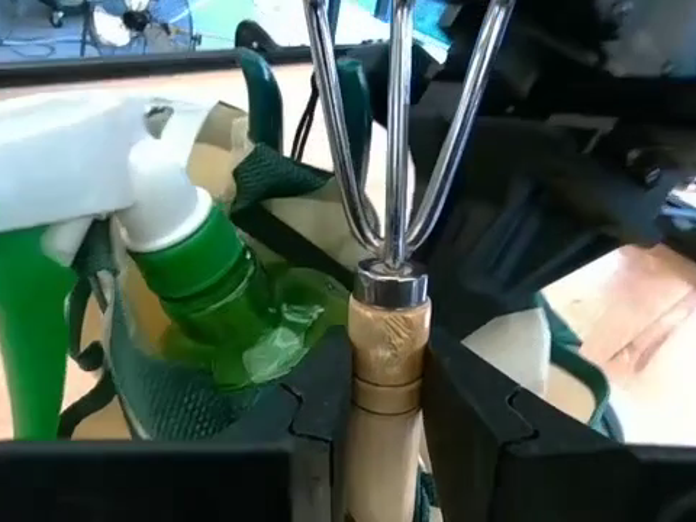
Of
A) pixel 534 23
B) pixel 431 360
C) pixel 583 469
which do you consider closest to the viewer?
pixel 583 469

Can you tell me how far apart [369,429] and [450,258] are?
6.5 cm

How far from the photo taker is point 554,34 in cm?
12.6

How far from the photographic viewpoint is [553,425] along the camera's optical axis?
0.206 ft

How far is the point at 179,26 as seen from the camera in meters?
2.74

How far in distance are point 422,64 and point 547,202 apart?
76 millimetres

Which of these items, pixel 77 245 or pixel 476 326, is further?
pixel 476 326

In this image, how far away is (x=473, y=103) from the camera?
0.296 ft

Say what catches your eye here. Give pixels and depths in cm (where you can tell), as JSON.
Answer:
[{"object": "wooden-handled fork", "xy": [389, 334], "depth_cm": 8.9}, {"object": "green spray bottle", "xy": [197, 276]}]

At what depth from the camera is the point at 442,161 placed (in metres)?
0.09

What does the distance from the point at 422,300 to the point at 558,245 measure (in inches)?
2.67

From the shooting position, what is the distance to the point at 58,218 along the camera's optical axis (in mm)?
94

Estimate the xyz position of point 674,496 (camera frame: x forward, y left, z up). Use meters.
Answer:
(0.036, -0.025, -0.018)

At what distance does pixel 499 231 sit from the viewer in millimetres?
136

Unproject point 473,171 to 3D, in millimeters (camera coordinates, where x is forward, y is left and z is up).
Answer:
(141, -37, 27)

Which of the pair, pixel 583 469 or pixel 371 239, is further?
pixel 371 239

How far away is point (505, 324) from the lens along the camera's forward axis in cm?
15.1

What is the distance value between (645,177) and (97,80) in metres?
0.54
